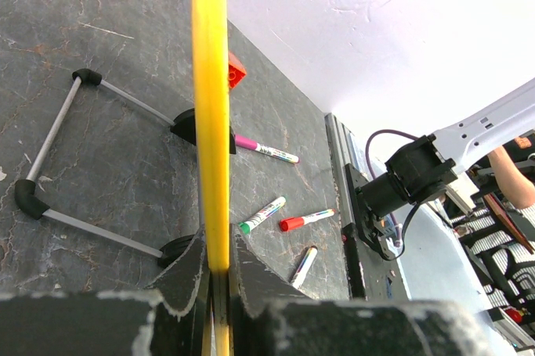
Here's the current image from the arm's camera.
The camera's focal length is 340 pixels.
How much farther forward along the approach axis is the white marker at column 304, row 267 than the fingertips (inches)? No need to be exact. Tell me briefly.
Around 3 inches to go.
Should you shift left or right to be lined up with the white marker at column 304, row 267? Tell me briefly.
Should be right.
